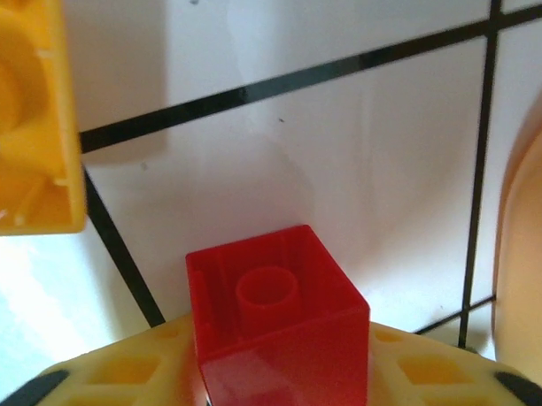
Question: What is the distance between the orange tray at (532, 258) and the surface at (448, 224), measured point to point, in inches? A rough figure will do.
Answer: 1 inch

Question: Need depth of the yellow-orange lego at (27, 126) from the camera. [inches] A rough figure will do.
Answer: 2 inches

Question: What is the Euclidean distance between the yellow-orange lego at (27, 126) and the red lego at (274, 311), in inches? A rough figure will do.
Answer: 2 inches

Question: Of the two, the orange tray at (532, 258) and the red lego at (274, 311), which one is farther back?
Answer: the orange tray

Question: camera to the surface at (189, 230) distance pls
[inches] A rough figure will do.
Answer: 3 inches

